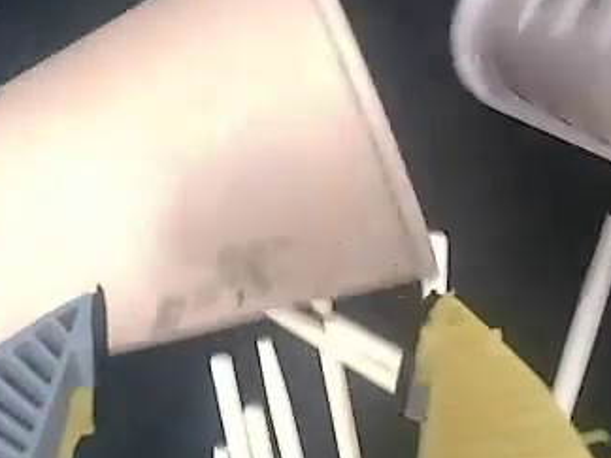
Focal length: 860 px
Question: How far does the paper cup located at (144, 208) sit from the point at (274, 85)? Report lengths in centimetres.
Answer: about 3.3 cm

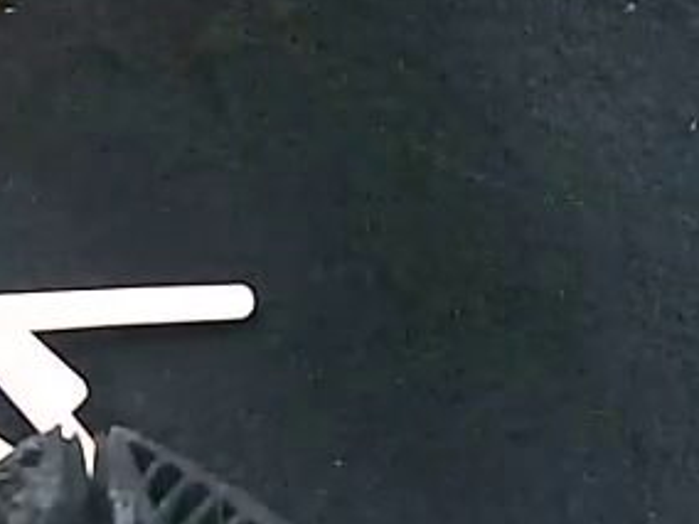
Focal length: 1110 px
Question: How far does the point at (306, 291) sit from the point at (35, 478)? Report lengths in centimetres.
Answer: about 7.9 cm

